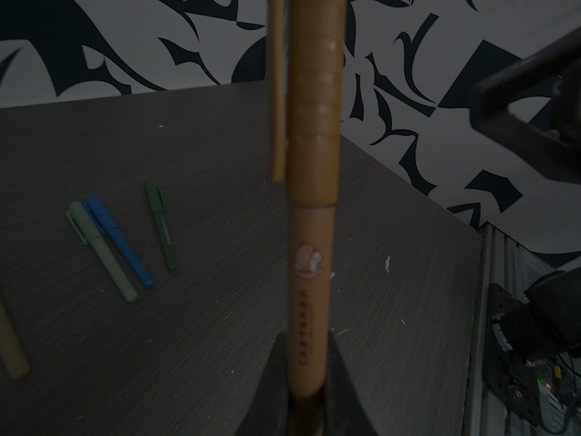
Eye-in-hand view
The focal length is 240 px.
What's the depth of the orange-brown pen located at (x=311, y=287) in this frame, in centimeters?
6.1
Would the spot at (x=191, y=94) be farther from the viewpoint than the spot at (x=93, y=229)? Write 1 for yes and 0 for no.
1
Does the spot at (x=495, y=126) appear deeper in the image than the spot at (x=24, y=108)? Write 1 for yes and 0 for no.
0
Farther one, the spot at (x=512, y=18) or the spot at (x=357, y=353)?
spot at (x=512, y=18)
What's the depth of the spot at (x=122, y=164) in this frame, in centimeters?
36.9
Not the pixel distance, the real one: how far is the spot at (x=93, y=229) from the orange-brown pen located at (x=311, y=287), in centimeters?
31.5
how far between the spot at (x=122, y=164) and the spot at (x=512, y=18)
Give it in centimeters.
71.9
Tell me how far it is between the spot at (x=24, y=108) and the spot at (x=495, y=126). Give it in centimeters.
57.1
